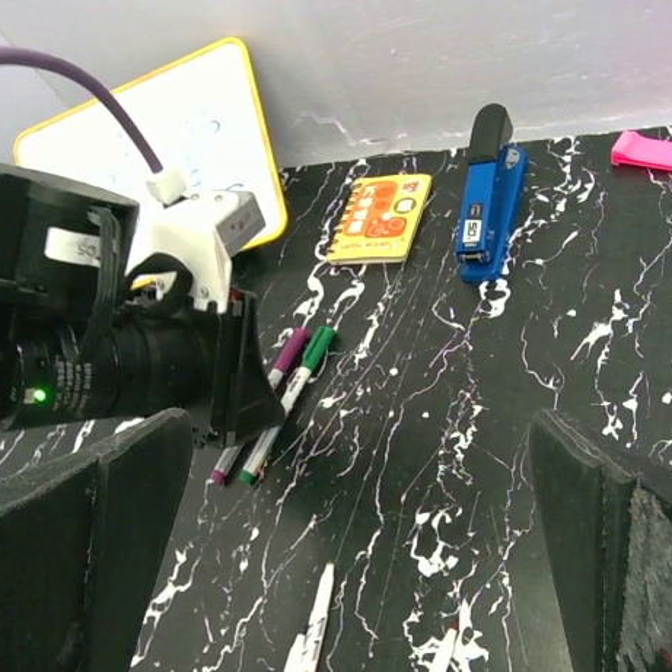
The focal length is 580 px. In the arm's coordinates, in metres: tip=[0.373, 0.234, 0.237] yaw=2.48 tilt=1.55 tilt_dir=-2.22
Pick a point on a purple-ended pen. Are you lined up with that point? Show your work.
Purple-ended pen: pixel (290, 353)
Spot straight below the gripper: (529, 614)
Error right in the picture ≈ -0.158 m
Error up in the picture ≈ 0.216 m
Picture right, in the arm's axes = (cos(yaw), sin(yaw)) = (cos(2.48), sin(2.48)) = (-0.789, 0.614)
Picture up, in the arm's axes = (-sin(yaw), cos(yaw)) = (-0.614, -0.789)
Move = error right × picture right + error up × picture up = -0.158 × (-0.789, 0.614) + 0.216 × (-0.614, -0.789) = (-0.008, -0.267) m
Goal = tip + move = (0.373, 0.234) + (-0.008, -0.267) = (0.365, -0.033) m
Distance to move = √((-0.008)² + (-0.267)²) = 0.267 m
Lined up (within 0.02 m)? 0.267 ≥ 0.02, so no
